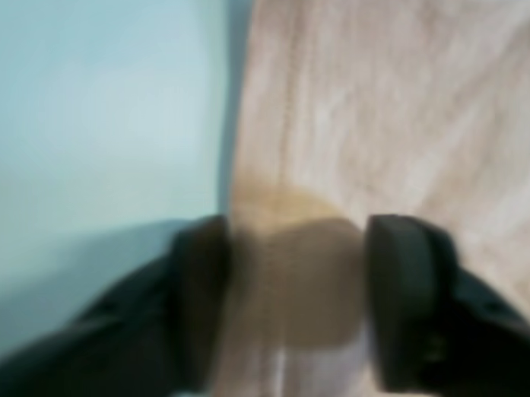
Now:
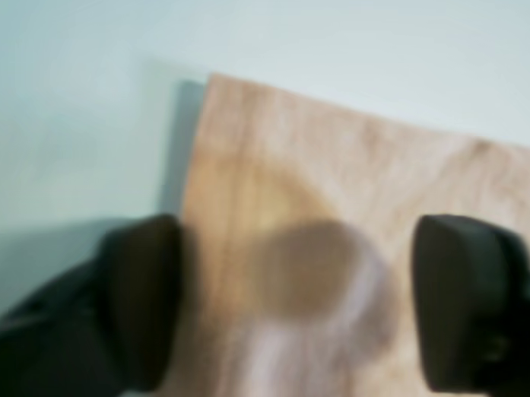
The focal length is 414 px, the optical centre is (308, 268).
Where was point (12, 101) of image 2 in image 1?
[80, 18]
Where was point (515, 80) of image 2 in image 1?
out of view
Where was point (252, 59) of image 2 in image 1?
out of view
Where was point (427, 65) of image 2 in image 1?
out of view
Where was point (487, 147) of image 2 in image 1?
out of view
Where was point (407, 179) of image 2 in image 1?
[470, 56]
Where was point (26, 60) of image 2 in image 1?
out of view
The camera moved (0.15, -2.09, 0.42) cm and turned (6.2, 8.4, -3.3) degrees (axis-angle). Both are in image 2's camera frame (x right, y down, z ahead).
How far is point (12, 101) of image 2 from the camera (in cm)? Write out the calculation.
Match in image 1: (80, 18)
Lens distortion: small
Corrected for the turn = (80, 18) rotated by (-6.2, -8.4, 3.3) degrees = (26, 42)
Shift in y = 42 - 101 = -59 px
Pixels from centre = 42 - 268 = -226 px
Depth = (focal length × move down - pixels from centre × move ahead) / shift = (414 × (-2.09) - (-226) × 0.42) / (-59) = (-865.26 - (-94.92)) / (-59) = -770.34 / (-59) = 13.1 cm
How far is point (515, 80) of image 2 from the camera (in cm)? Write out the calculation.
Match in image 1: out of view, so can't triangulate
Estimated depth ≈ 16.3 cm
